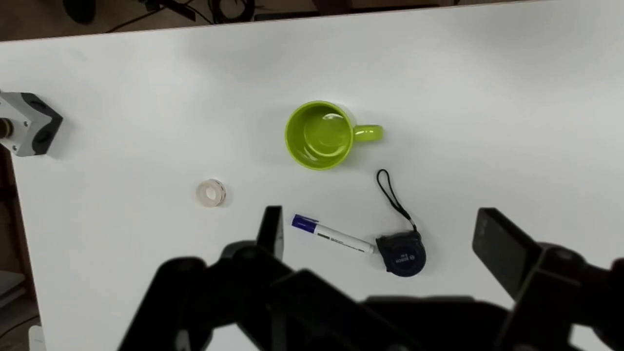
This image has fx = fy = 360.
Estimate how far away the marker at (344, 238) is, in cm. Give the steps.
Actual size: about 13.2 cm
Opposite edges: (293, 218), (373, 249)
Apparent size = sqrt((373 - 293)^2 + (249 - 218)^2) = 86 px
Depth = focal length * actual size / apparent size = 360 * 13.2 / 86 = 55.3 cm
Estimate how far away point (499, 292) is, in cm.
53.1
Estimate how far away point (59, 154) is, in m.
0.619
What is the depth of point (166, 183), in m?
0.592
